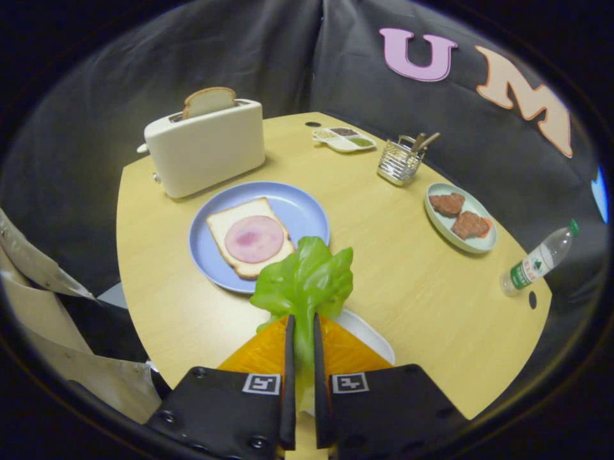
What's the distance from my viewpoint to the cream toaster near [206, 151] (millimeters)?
~307 millimeters
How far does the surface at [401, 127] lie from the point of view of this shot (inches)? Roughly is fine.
~24 inches
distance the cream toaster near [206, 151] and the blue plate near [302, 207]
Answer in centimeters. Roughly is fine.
~20 centimeters
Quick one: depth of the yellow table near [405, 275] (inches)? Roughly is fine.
~11 inches
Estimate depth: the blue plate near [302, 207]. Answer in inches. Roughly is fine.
~13 inches
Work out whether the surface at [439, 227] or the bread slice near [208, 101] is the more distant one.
The surface at [439, 227]
